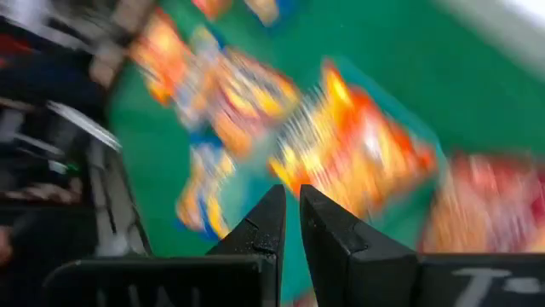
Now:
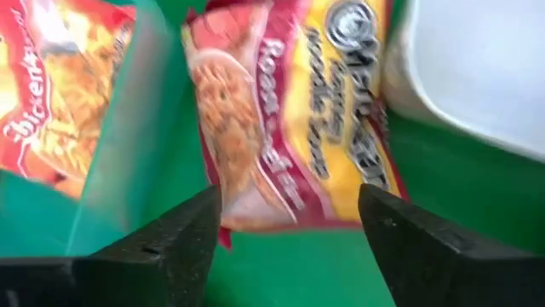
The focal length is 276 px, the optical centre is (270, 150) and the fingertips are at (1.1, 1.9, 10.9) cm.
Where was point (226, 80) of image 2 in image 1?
[469, 226]
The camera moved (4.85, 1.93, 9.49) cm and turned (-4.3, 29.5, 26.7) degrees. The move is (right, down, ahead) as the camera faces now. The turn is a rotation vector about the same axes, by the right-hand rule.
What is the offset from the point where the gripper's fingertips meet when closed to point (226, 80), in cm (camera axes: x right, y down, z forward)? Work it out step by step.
Same point in image 1: (469, 226)
Lens distortion: small
Corrected for the turn = (469, 226) rotated by (4.3, -29.5, -26.7) degrees = (309, 143)
Disparity in x = 309 - 226 = 83 px
Pixels from centre = 309 - 270 = 39 px
Depth = (focal length * move right - pixels from centre * move ahead) / disparity = (276 * 4.85 - 39 * 9.49) / 83 = (1338.6 - 370.11) / 83 = 968.49 / 83 = 11.7 cm
Right of the camera = (x - centre x) * depth / focal length = (226 - 270) * 11.7 / 276 = -1.9 cm
Down from the camera = (y - centre y) * depth / focal length = (80 - 150) * 11.7 / 276 = -3.0 cm
From the fingertips = (right, down, depth) - fingertips = (-1.9, -3.0, 11.7) - (1.1, 1.9, 10.9) = (-3.0, -4.9, 0.8) cm
Between the fingers? no
